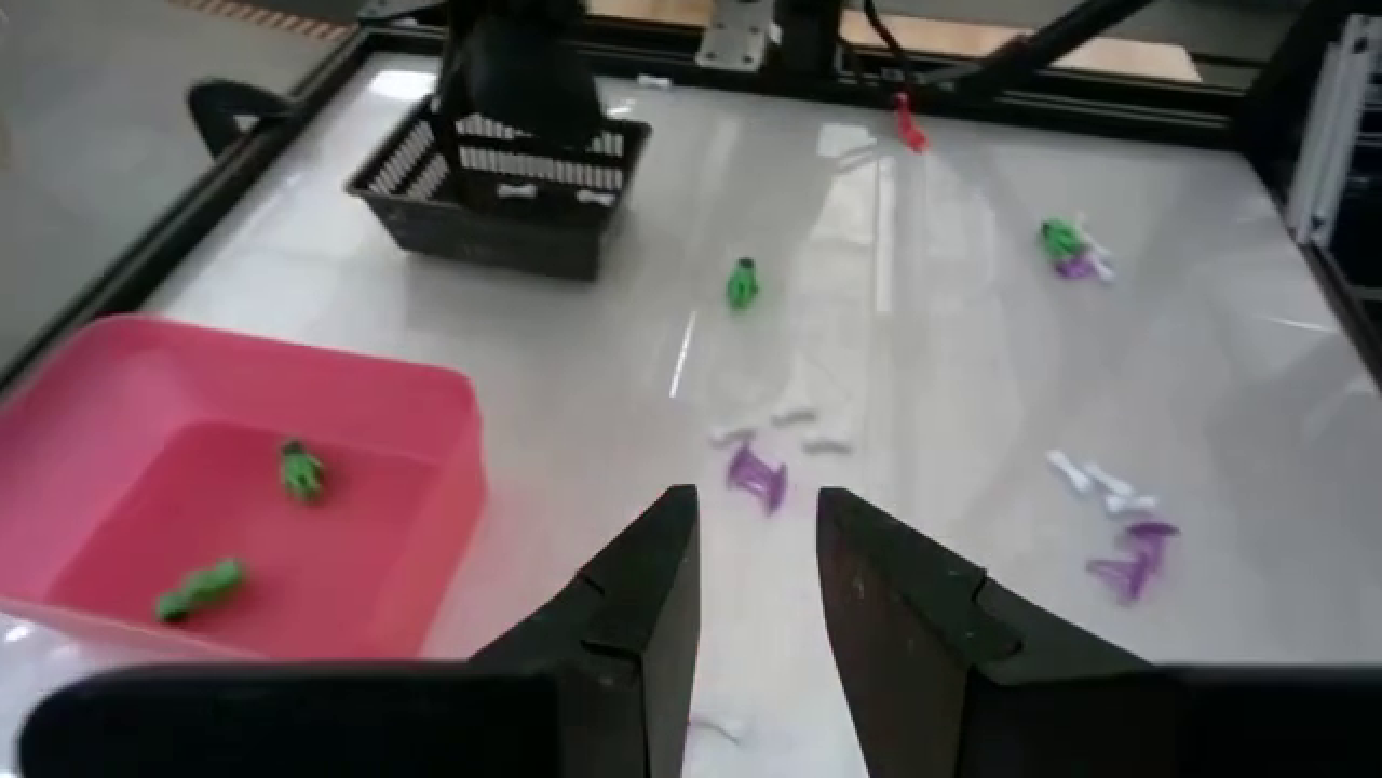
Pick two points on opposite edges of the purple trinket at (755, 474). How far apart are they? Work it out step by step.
Physical span: about 3.1 cm
Edges: (732, 460), (785, 494)
Span in pixels = sqrt((785 - 732)^2 + (494 - 460)^2) = 63 px
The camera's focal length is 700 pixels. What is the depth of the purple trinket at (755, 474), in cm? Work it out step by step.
Distance from the camera = focal length * physical span / span in pixels = 700 * 3.1 / 63 = 34.4 cm
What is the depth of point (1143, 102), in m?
0.57
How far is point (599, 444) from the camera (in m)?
0.36
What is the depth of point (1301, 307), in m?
0.44
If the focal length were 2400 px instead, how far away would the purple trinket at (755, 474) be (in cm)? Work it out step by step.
Distance from the camera = focal length * physical span / span in pixels = 2400 * 3.1 / 63 = 118.1 cm
